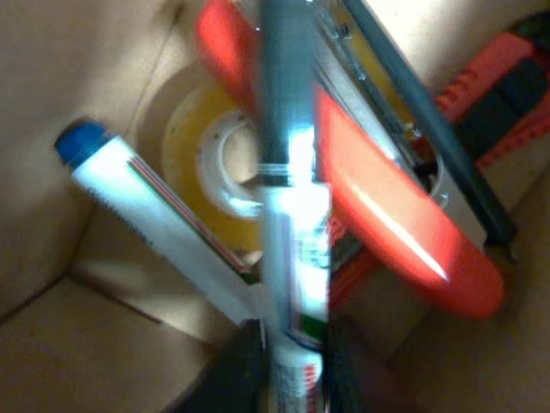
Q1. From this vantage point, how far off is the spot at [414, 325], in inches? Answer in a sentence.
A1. The camera sees the spot at [414, 325] at a depth of 5.6 in.

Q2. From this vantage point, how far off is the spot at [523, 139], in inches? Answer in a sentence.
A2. The camera sees the spot at [523, 139] at a depth of 4.5 in.

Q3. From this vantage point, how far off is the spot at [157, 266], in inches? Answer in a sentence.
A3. The camera sees the spot at [157, 266] at a depth of 5.8 in.

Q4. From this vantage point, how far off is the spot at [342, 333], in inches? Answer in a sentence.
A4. The camera sees the spot at [342, 333] at a depth of 3.3 in.

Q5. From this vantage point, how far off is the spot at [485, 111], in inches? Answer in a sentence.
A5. The camera sees the spot at [485, 111] at a depth of 4.3 in.

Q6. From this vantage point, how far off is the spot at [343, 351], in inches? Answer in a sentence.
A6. The camera sees the spot at [343, 351] at a depth of 2.9 in.

